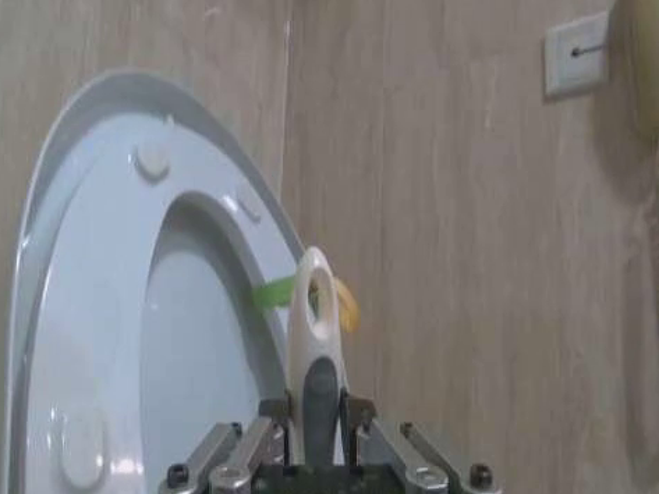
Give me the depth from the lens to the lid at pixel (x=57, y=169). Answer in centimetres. Roughly 32.3 centimetres.
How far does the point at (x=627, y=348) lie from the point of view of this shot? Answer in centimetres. Roughly 64.9 centimetres.
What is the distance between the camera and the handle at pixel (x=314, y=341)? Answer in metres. Roughly 0.192 metres.
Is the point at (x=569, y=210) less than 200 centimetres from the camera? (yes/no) Yes.
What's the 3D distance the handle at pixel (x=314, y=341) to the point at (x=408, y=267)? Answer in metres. Roughly 0.667 metres.
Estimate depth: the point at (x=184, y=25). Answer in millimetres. Roughly 799 millimetres.
